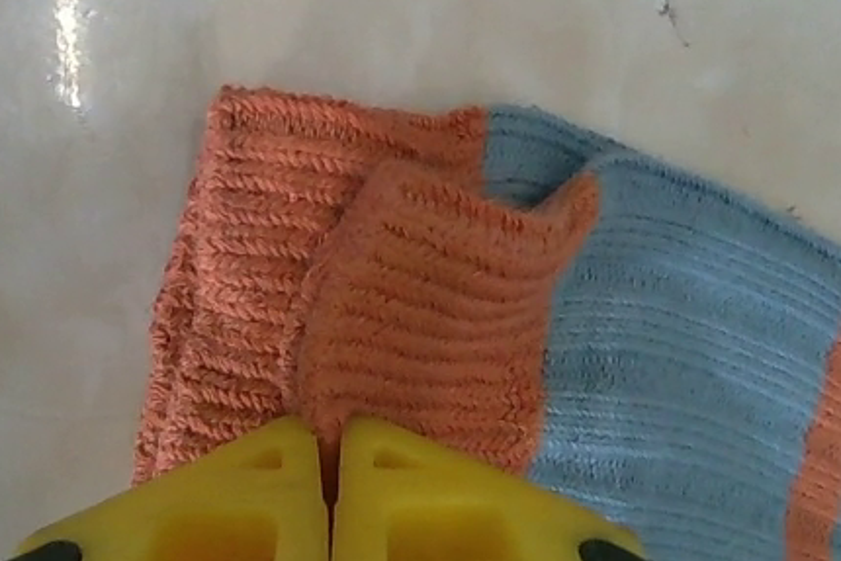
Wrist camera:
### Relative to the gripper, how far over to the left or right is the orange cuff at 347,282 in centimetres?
Right 0.3 cm.

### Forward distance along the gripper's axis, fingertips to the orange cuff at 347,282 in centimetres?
0.9 cm.

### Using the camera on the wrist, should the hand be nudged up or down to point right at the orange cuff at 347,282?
Up.

